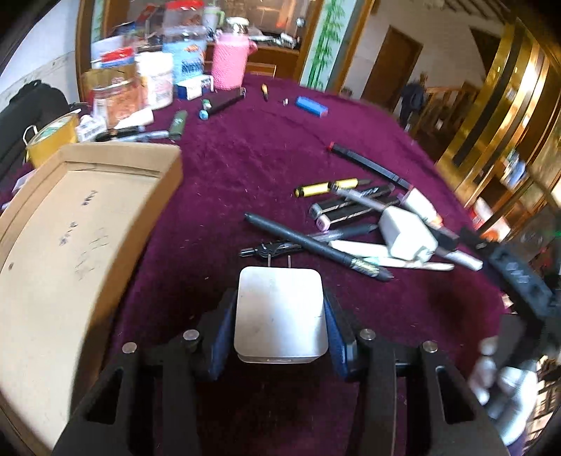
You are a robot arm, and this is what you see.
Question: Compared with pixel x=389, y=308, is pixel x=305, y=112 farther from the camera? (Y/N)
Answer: Y

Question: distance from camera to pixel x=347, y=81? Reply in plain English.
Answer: The camera is 348.6 cm from pixel x=347, y=81.

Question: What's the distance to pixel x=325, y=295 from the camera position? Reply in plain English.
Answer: It's 11.0 cm away.

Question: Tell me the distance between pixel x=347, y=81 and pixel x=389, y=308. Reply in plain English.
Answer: I get 486.3 cm.

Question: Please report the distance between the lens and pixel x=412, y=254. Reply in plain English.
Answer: About 18.0 cm.

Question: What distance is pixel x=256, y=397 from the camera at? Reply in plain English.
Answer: Around 10.8 cm.

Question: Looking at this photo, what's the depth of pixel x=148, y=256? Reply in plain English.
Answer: Estimated at 14.6 cm.

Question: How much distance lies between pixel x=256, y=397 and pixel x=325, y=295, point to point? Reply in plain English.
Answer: ~8.1 cm

